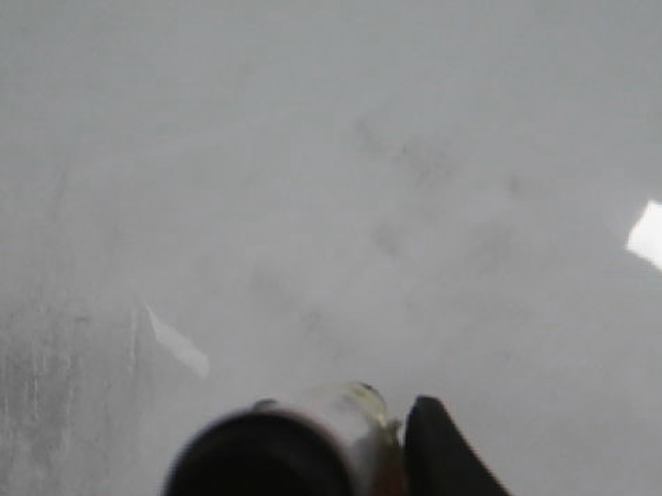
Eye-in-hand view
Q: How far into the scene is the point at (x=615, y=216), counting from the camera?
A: 0.235 m
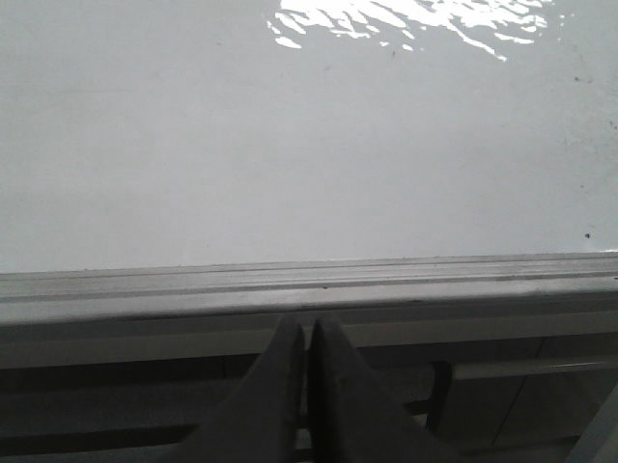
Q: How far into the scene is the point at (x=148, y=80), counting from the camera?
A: 0.199 m
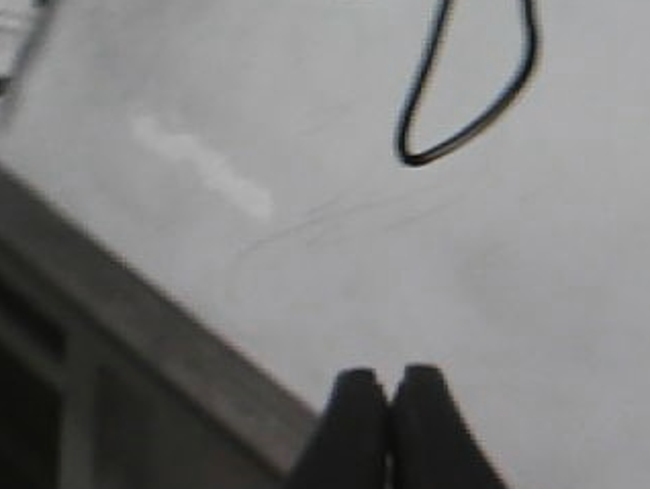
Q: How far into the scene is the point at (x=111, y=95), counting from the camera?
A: 0.328 m
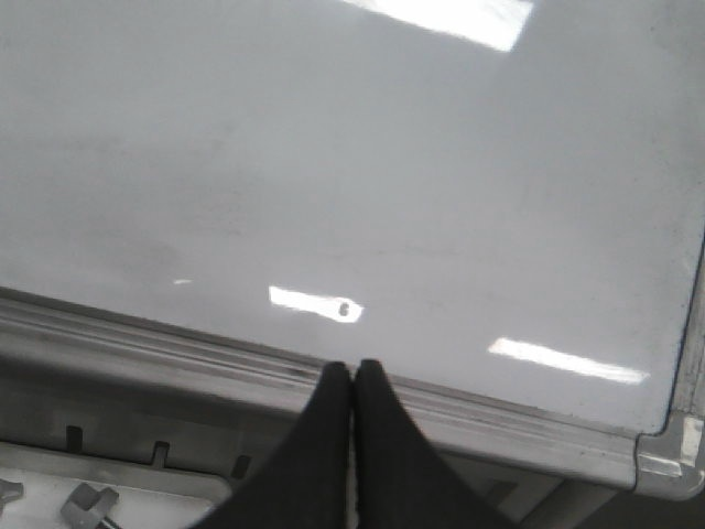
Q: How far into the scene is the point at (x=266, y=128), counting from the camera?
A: 0.173 m
